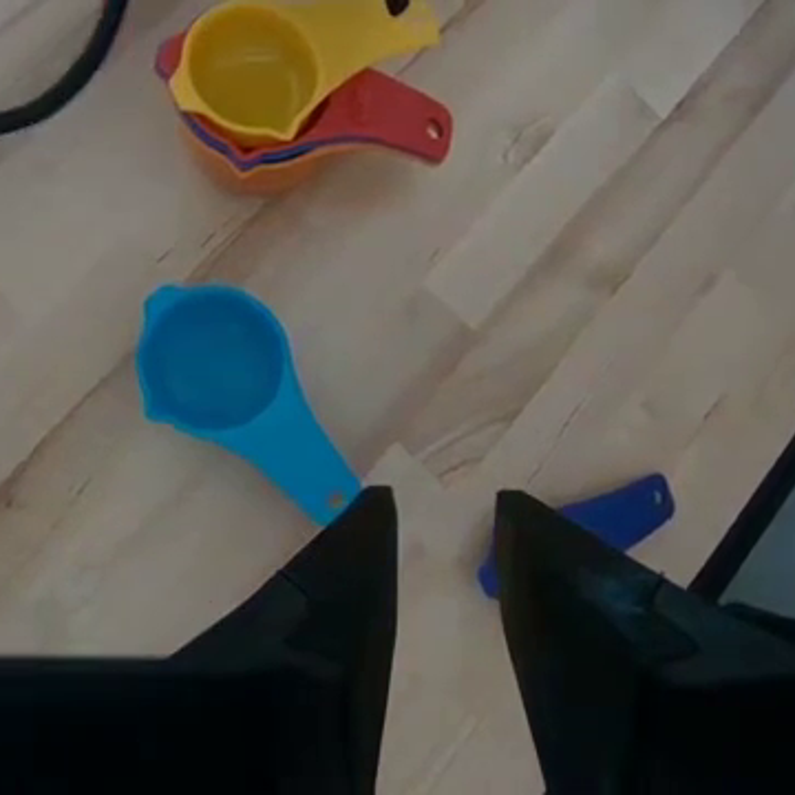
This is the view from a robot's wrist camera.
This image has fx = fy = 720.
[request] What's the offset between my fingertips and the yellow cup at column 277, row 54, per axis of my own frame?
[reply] 6.7 centimeters to the left; 9.7 centimeters up; 28.8 centimeters forward
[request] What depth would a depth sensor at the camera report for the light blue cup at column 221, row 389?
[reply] about 36.0 centimeters
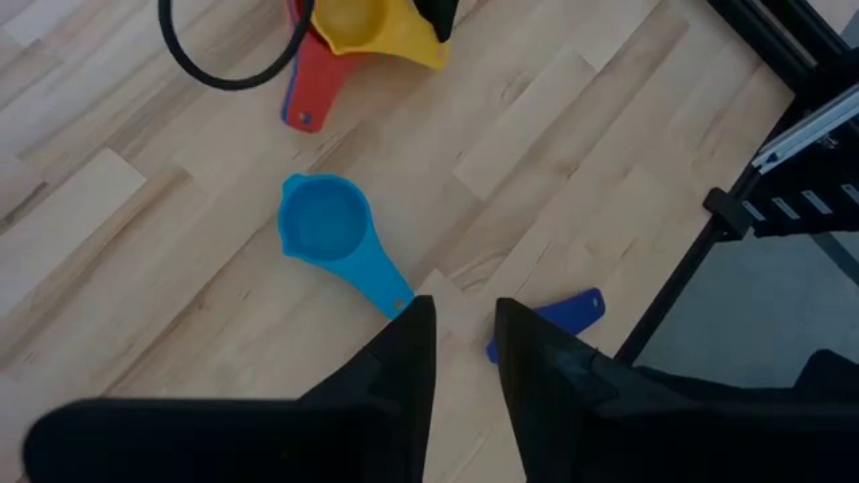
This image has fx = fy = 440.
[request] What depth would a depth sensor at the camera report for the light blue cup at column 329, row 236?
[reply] about 36.0 centimeters
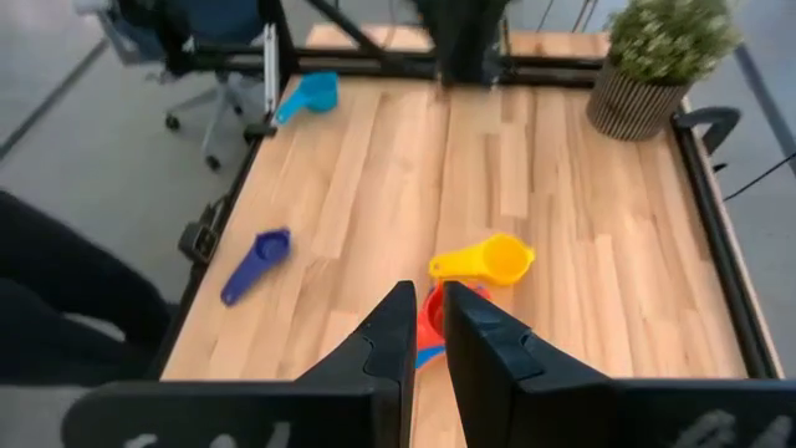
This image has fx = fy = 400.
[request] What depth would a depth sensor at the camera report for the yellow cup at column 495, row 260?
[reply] about 53.0 centimeters
